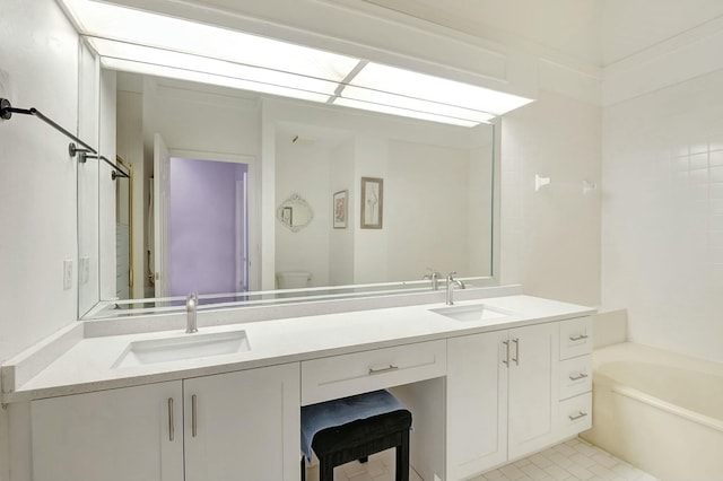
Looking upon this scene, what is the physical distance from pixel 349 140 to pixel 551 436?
78.9 inches

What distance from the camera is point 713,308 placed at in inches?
86.1

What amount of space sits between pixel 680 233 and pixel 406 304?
82.9 inches

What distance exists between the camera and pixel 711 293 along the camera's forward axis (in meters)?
2.20

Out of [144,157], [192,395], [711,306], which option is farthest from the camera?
[711,306]

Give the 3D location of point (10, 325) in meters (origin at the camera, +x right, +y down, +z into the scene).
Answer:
(-0.94, 0.23, 0.87)

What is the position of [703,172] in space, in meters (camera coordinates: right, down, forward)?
(2.34, -0.47, 2.22)

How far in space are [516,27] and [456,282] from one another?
178cm

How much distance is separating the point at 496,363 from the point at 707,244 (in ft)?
6.24

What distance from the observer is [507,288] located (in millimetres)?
2328

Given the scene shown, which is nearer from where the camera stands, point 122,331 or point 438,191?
point 122,331

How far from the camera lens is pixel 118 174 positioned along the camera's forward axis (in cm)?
145

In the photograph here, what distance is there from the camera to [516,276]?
2.39 metres

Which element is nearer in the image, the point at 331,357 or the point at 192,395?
the point at 192,395

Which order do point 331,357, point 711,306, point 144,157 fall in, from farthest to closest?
point 711,306, point 144,157, point 331,357

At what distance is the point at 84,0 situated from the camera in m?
1.18

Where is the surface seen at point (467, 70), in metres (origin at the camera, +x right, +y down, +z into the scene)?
(0.63, -1.02, 1.95)

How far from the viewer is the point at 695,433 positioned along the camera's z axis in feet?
5.20

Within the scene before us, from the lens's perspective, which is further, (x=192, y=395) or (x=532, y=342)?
(x=532, y=342)

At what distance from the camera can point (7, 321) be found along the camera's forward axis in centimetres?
86

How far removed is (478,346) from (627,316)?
198 centimetres

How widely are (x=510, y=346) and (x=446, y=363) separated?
0.39 meters

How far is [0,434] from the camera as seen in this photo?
32.6 inches
